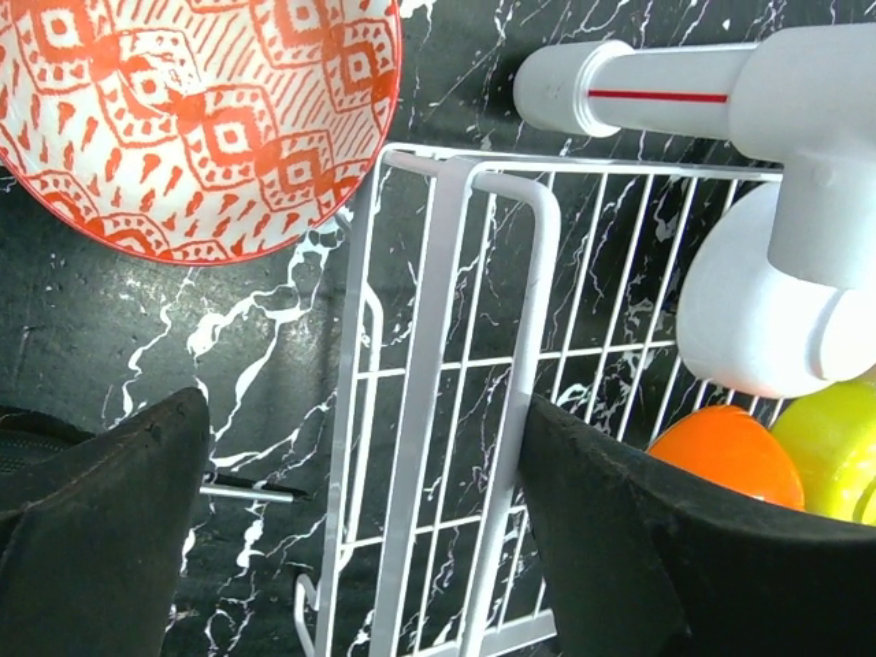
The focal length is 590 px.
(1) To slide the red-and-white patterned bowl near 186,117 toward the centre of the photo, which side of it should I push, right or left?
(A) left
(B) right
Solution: (A) left
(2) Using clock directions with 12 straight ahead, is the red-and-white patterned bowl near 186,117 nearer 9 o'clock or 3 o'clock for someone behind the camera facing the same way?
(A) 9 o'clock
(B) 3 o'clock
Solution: (A) 9 o'clock
